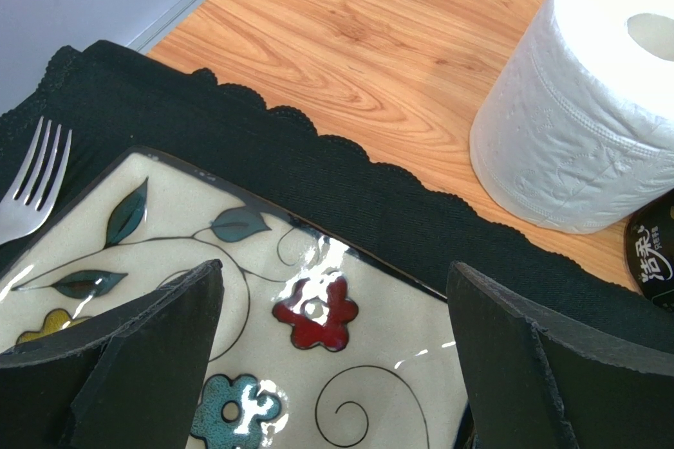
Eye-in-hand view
To pass between the white roll at [609, 115] and the fork at [26, 205] without going around either, which side of the fork at [26, 205] should the fingers skim past, left or right?

right

If I drag the white roll at [609, 115] straight away from the fork at [26, 205], which way does it move in the image, right or left?

right

After mirroring the image top-to-bottom, which would appear higher, the white roll at [609, 115] or the fork at [26, 205]?

the fork

